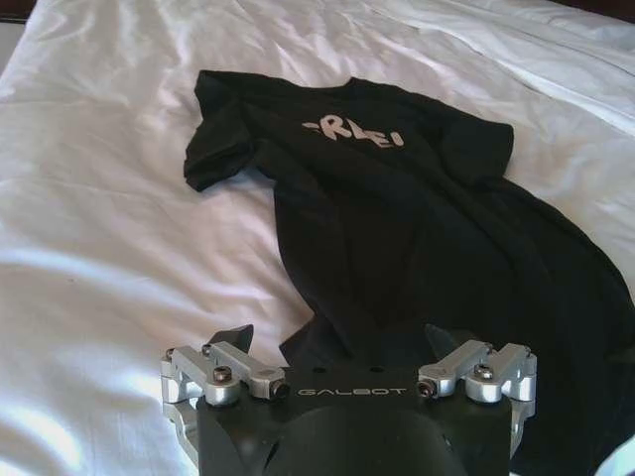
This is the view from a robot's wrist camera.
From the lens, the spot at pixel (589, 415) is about 30.5 cm away.
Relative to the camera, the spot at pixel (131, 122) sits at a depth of 50.9 cm.
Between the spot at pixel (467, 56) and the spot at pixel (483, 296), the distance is 86.5 cm.
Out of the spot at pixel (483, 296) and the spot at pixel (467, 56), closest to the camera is the spot at pixel (483, 296).
